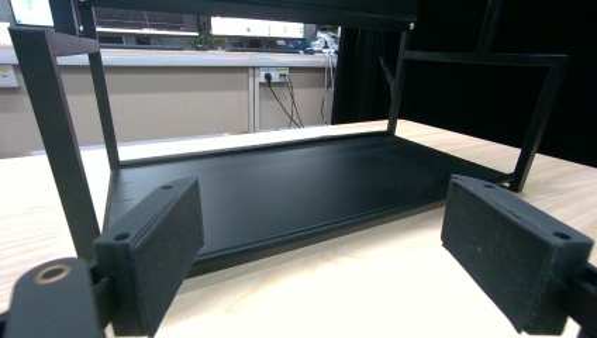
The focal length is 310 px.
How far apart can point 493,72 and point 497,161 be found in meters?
0.609

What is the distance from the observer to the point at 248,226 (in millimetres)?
250

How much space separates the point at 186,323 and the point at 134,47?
1675 mm

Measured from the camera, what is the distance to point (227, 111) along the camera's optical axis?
1539mm

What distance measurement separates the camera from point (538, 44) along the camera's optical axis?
0.845m

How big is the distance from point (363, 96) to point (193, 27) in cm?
100.4

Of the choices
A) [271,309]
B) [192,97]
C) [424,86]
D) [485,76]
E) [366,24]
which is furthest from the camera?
[192,97]

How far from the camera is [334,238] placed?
26.6 centimetres

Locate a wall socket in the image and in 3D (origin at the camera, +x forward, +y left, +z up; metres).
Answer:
[275, 73], at (1.589, 0.120, 0.495)

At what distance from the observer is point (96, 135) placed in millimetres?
1290

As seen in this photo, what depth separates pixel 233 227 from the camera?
0.246 m

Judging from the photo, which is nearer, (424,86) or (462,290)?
(462,290)

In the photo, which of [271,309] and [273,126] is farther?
[273,126]

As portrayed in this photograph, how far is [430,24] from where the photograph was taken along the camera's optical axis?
112.4 cm

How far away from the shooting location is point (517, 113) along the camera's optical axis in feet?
2.986

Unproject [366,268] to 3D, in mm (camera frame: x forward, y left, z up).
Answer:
(230, -52, -74)

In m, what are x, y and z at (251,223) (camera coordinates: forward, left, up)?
(0.254, 0.039, -0.045)

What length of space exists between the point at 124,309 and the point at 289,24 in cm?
190.8
